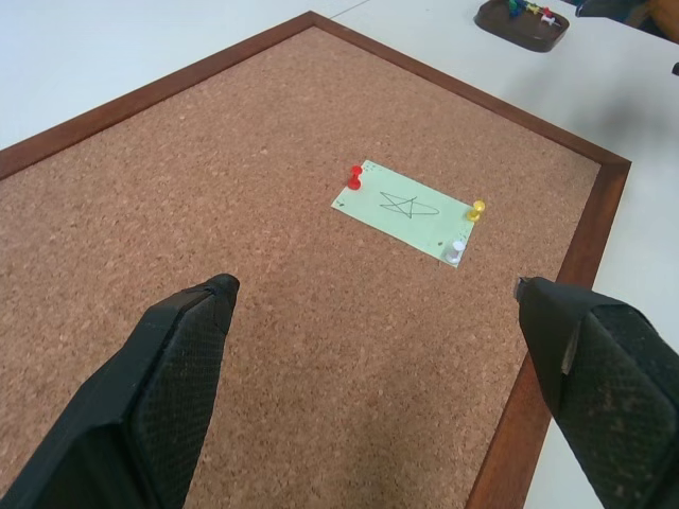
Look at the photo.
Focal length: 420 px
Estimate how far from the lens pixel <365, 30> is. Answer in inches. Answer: Approx. 15.6 inches
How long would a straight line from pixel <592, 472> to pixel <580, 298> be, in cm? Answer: Approx. 3.1 centimeters
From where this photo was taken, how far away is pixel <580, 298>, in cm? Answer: Approx. 7.9 centimeters
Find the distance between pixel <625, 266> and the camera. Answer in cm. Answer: Approx. 26.4 centimeters
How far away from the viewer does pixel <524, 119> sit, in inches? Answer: Approx. 12.5 inches
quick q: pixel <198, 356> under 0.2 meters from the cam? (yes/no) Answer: Yes
